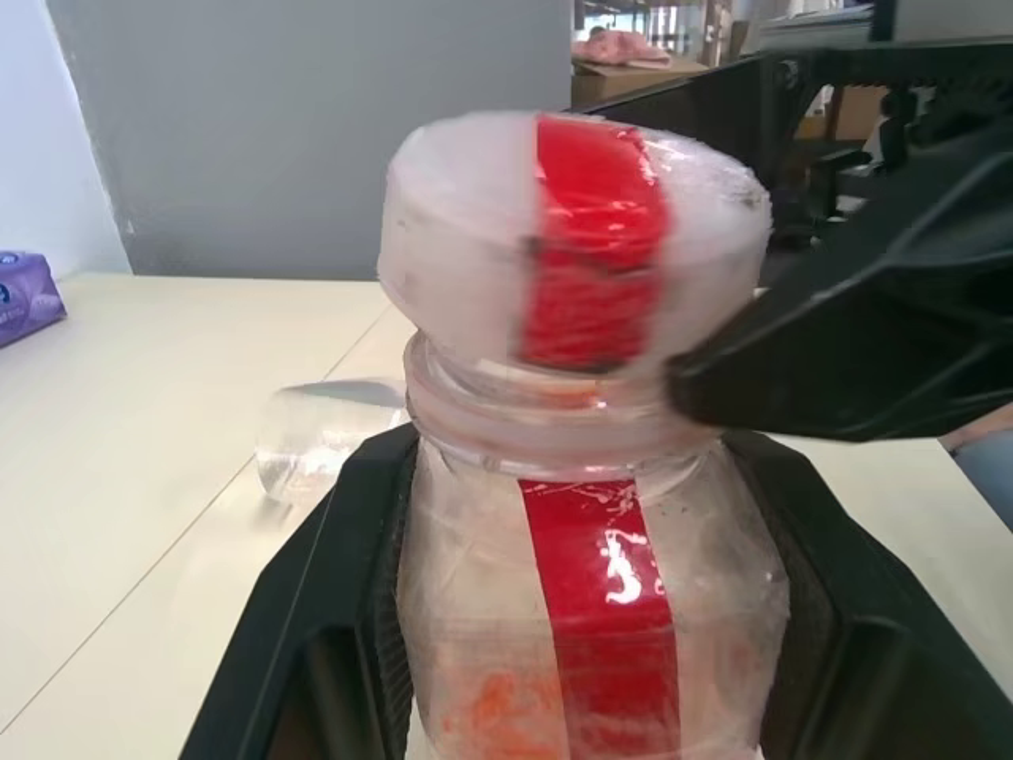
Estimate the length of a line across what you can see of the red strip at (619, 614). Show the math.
True span ≈ 1.1 cm
Endpoints: (553, 627), (668, 606)
Span in the image = √((668 - 553)² + (627 - 606)²) = 117 px
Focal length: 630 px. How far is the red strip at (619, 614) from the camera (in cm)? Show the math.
Distance from the camera = focal length · true span / span in the image = 630 · 1.1 / 117 = 5.9 cm
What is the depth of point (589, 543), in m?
0.064
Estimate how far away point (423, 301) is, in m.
0.061
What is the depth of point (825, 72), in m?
0.119
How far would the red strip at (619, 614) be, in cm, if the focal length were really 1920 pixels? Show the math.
Distance from the camera = focal length · true span / span in the image = 1920 · 1.1 / 117 = 18.1 cm
